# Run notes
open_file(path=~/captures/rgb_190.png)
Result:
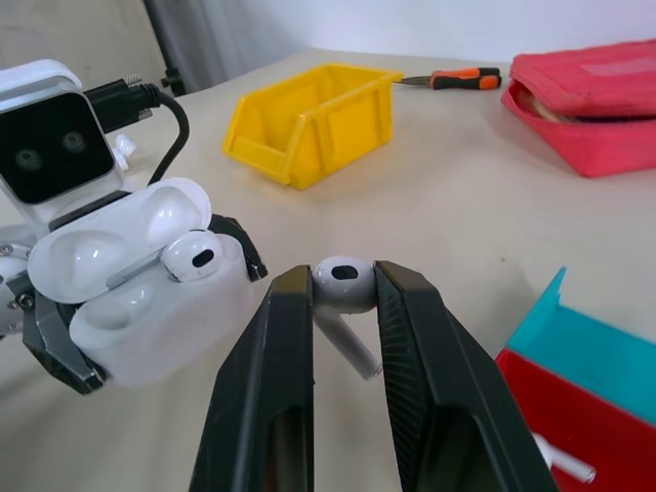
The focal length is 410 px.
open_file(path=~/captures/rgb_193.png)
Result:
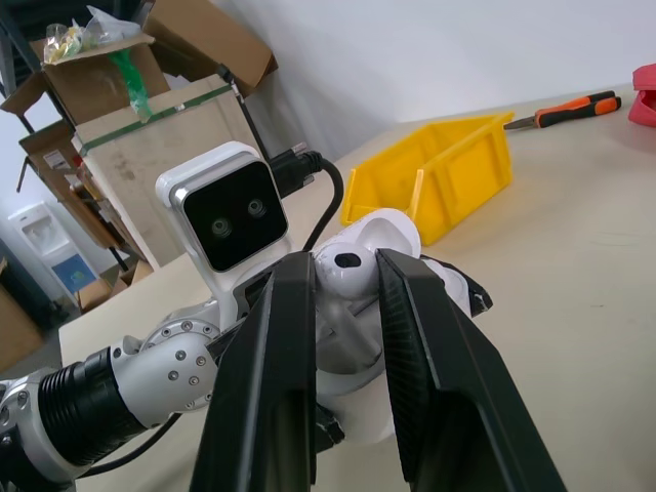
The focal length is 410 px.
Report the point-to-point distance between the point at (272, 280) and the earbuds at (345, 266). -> 2.4 centimetres
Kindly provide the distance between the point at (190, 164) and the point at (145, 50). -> 93.3 centimetres
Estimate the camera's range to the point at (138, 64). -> 92.7 centimetres
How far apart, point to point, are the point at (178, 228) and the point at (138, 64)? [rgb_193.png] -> 93.4 centimetres
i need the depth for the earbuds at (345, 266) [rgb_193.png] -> 9.9 centimetres
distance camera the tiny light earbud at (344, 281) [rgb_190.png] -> 9.9 centimetres
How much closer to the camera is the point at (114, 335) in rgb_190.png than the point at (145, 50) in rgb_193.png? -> 81.9 centimetres
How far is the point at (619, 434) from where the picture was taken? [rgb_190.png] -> 16.2 centimetres
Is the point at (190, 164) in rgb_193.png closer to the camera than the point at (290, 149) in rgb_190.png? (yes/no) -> Yes
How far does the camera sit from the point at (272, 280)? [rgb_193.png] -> 8.0 centimetres
